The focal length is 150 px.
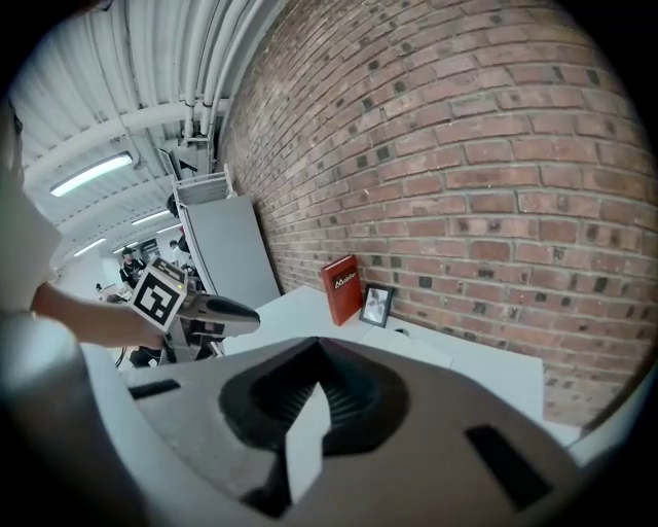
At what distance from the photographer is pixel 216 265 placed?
1002 millimetres

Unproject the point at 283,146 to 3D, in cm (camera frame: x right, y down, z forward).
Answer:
(-21.9, -62.0, 70.9)

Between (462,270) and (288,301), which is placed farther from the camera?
(288,301)

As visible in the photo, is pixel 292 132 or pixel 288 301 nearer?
pixel 292 132

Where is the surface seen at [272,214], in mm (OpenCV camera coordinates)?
(-369, -344, 1068)

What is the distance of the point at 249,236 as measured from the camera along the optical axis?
114.8 cm

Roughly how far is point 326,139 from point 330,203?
0.846 ft

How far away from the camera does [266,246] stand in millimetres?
1378

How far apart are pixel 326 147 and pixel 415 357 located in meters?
0.785

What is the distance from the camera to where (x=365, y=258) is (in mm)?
602

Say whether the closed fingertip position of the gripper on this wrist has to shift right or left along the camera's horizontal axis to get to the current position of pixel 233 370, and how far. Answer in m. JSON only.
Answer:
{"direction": "left", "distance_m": 0.035}

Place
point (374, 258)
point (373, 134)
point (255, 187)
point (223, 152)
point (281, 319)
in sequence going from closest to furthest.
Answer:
point (373, 134) → point (374, 258) → point (281, 319) → point (255, 187) → point (223, 152)

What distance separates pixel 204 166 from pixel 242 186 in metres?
1.445

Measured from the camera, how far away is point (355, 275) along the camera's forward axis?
633 millimetres

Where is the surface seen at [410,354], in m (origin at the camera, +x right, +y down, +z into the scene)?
(0.256, 0.274, 0.385)

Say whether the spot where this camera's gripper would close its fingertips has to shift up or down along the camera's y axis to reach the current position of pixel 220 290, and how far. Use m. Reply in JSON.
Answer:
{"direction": "down", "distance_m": 0.161}

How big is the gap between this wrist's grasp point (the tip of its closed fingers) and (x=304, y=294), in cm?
85.0

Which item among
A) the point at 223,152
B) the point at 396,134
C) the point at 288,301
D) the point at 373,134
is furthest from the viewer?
the point at 223,152

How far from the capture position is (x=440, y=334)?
0.421 metres

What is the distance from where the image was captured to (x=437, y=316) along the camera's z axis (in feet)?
1.452

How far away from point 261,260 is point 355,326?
94.8 cm

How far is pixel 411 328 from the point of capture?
1.603 feet

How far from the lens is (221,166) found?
5.916ft

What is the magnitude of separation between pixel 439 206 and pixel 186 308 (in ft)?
1.908

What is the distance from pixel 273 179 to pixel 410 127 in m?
0.820

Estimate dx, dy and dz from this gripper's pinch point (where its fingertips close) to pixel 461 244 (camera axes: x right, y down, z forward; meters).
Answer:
(0.370, -0.100, 0.226)

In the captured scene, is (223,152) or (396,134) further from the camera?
(223,152)
